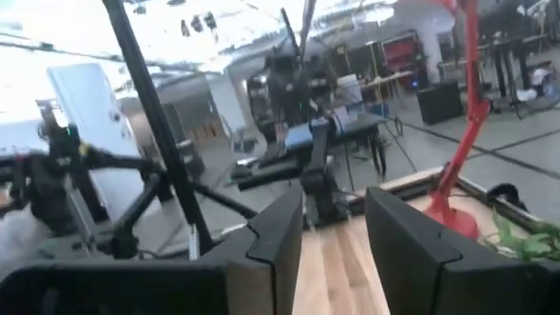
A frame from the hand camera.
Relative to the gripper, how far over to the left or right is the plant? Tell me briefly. Roughly 254 millimeters to the right for the plant.
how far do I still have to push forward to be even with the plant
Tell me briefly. Around 180 millimeters forward.
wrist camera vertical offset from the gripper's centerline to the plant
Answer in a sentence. That's 166 millimeters down, gripper frame.
